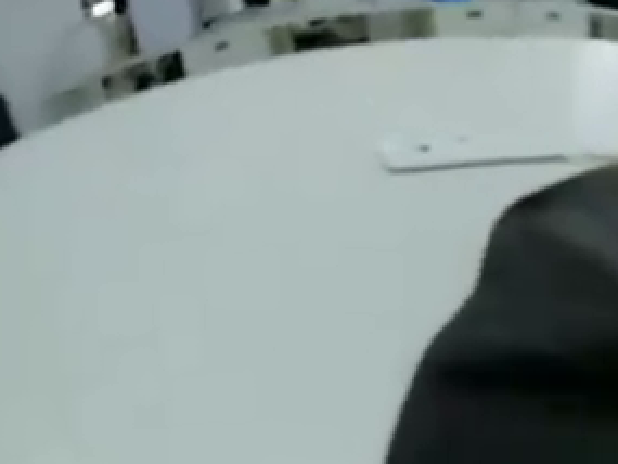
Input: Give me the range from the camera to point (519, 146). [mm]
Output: About 303 mm.
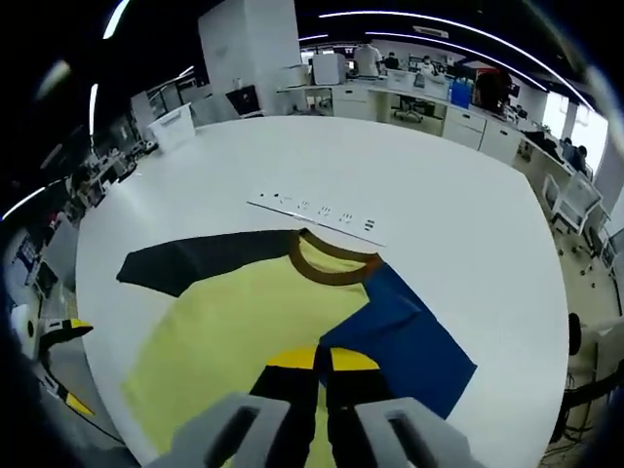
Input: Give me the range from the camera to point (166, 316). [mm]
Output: About 254 mm.
